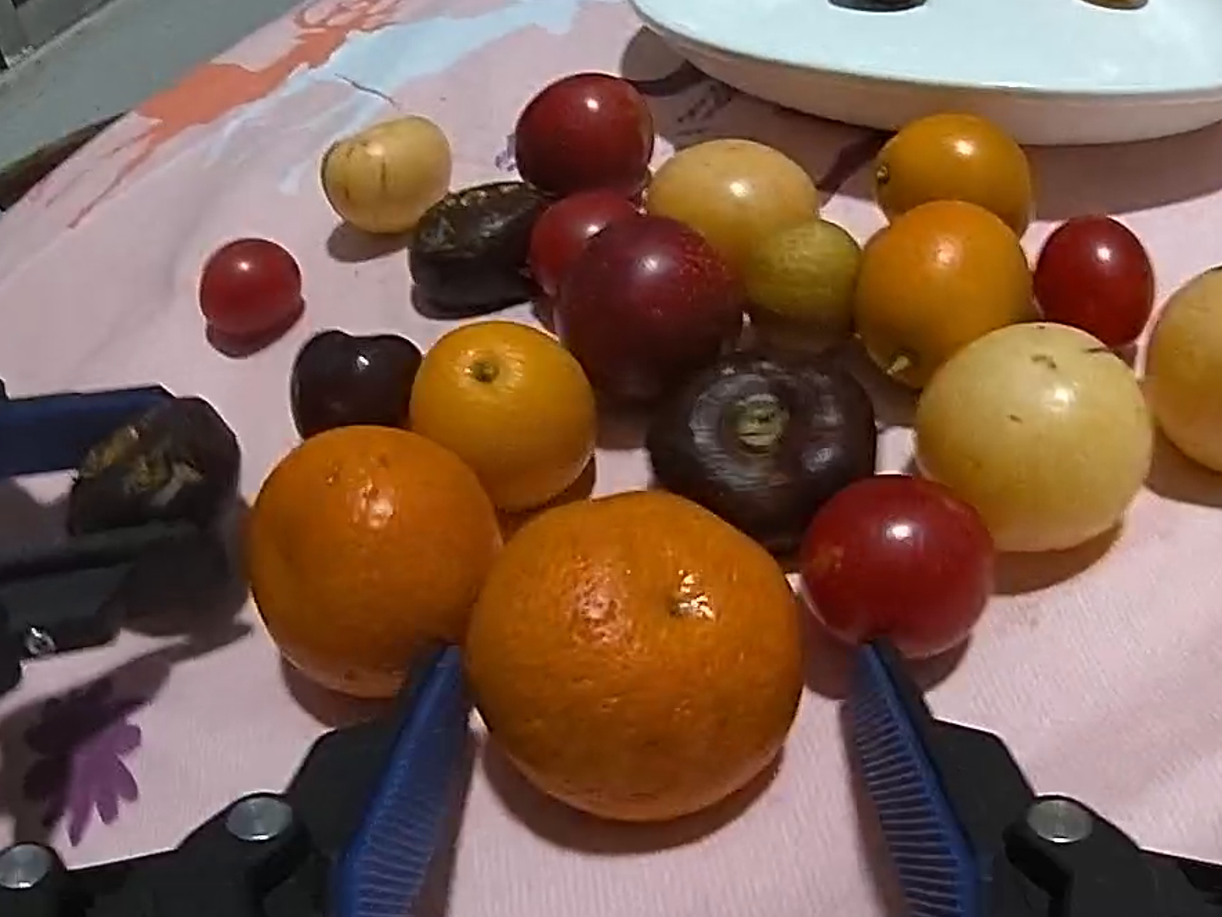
If the image were cropped to keep only x < width / 2, would the large orange seen at (369,535) be cut out?
no
Which direction, as seen by the camera, would carry the large orange seen at (369,535) toward the fruit seen at (631,642) rather than away from it: left or right?
right
